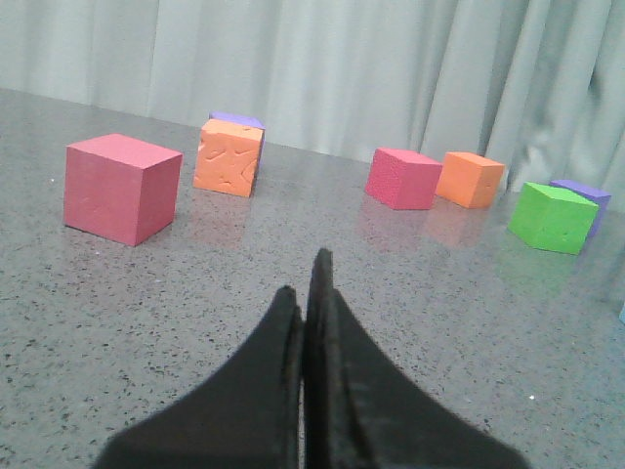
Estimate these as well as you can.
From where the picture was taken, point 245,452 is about 5.4 centimetres away.
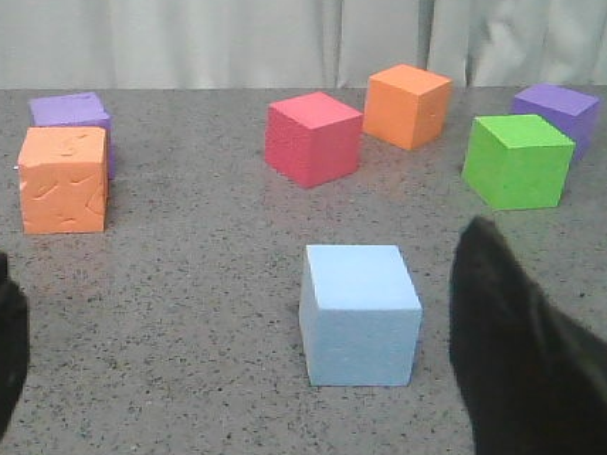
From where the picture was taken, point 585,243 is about 57.6 centimetres away.
